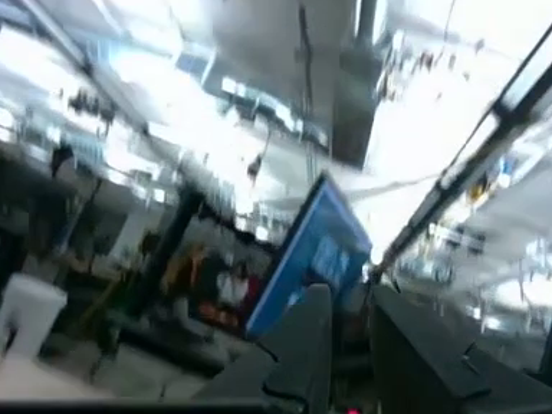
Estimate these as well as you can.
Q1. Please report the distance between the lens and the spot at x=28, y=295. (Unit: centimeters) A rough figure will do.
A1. approximately 368 cm

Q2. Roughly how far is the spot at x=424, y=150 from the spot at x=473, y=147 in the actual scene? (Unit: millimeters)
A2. approximately 658 mm

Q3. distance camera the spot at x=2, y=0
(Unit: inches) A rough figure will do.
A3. approximately 168 in

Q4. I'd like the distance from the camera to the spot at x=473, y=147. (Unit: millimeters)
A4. approximately 2980 mm

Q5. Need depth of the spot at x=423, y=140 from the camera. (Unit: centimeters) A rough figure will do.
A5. approximately 353 cm

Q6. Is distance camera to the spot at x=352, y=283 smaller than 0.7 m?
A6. no

